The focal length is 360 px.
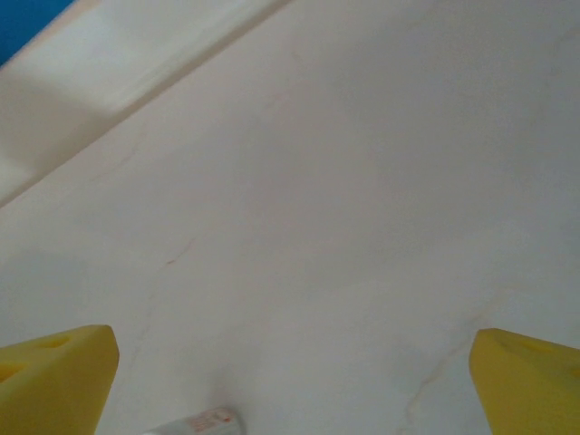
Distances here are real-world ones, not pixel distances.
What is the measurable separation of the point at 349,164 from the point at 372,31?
14.1 centimetres

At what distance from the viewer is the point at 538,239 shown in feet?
0.775

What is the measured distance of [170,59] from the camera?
444 mm

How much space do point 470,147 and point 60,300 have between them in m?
0.475

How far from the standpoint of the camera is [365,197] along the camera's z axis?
0.298 m

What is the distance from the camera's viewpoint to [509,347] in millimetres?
79

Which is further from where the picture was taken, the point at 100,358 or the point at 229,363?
the point at 229,363

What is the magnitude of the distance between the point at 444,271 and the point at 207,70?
350 mm

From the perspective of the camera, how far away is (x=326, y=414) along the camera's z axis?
0.857 ft

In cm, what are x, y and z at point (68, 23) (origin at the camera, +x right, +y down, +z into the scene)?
(-23.4, -20.7, 37.5)

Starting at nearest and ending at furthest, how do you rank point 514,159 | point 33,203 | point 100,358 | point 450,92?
1. point 100,358
2. point 514,159
3. point 450,92
4. point 33,203

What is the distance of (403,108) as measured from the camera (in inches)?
12.07

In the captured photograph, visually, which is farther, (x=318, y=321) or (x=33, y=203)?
(x=33, y=203)

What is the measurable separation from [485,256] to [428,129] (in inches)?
4.39

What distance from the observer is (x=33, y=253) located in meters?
0.485

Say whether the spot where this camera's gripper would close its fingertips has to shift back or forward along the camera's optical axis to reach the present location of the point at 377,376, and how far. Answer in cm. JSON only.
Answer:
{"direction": "forward", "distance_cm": 16.0}

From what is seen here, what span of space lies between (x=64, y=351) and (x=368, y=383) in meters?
0.228

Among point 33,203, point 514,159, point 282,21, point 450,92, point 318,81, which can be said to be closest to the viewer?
point 514,159

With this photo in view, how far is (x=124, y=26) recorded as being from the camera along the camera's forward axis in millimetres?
394

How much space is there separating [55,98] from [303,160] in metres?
0.339

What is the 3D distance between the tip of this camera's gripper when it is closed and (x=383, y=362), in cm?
18.8

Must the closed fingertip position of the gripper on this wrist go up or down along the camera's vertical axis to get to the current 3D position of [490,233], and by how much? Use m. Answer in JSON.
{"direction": "up", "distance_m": 0.022}

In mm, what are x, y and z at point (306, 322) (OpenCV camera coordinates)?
(15, 85, 289)

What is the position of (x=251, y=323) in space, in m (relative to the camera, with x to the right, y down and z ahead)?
(-0.032, 0.092, 0.310)

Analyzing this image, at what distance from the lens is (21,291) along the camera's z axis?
0.471m

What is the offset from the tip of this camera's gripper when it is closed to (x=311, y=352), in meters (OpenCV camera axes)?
(0.017, 0.072, 0.186)

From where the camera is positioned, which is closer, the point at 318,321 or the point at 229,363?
the point at 318,321
